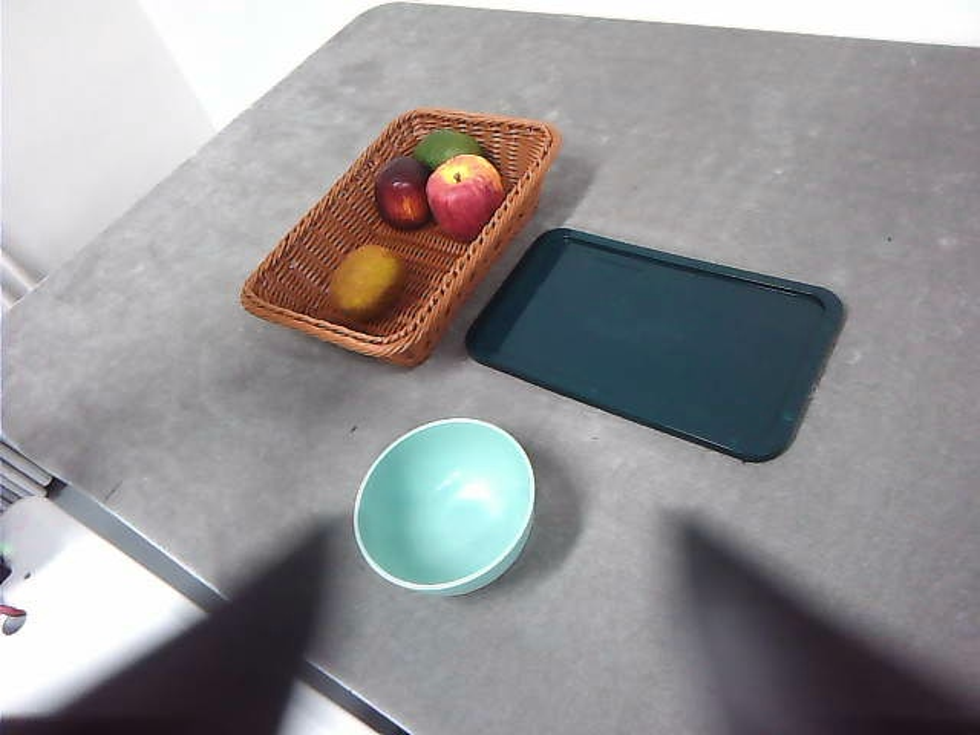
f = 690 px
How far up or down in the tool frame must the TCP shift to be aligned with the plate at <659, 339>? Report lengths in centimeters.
down by 10.6 centimeters
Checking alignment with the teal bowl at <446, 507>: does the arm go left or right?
left
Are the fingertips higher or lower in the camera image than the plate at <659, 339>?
lower
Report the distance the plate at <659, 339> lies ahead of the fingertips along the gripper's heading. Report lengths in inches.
16.2 inches
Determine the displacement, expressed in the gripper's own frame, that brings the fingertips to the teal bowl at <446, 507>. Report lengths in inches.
left by 1.6 inches, down by 7.7 inches and forward by 12.2 inches
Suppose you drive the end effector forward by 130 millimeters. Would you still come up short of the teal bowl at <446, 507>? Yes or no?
yes
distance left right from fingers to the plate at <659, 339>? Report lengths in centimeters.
right by 12.4 centimeters
